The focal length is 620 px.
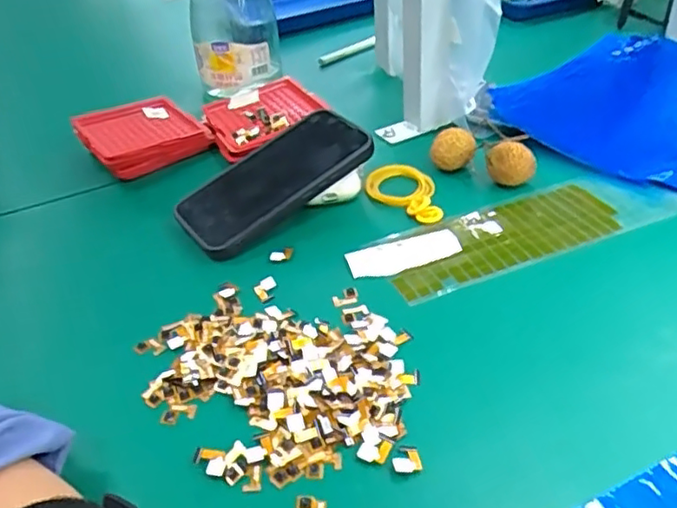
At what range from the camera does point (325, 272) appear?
0.447m

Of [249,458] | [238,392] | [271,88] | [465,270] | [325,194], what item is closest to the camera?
[249,458]

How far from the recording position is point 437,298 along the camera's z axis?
425 millimetres

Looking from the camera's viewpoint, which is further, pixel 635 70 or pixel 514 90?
pixel 635 70

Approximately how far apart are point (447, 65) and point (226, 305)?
30.8 centimetres

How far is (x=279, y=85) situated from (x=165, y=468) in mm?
446

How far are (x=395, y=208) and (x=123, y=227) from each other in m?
0.223

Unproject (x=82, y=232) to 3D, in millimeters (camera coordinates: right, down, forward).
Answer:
(-212, -18, 503)

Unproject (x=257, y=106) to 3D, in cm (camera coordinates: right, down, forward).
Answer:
(-8.1, -14.7, 61.9)

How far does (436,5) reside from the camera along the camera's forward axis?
52.6 cm

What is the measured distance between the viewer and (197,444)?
330 mm

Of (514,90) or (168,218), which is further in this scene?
(514,90)

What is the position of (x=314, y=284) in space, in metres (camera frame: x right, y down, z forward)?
(-0.017, 0.021, 0.436)

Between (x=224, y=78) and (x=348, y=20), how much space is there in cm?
31.8

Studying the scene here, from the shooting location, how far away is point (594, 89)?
0.669 metres

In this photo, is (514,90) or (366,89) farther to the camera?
(366,89)

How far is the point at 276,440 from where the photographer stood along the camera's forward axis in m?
0.328

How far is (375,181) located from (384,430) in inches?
10.05

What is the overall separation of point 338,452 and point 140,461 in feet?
0.348

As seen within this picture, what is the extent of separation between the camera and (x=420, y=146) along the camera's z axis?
23.68 inches

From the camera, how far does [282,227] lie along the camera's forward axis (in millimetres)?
474

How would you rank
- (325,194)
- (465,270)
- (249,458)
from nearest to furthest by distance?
(249,458), (465,270), (325,194)

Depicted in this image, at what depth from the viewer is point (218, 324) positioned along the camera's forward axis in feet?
1.314
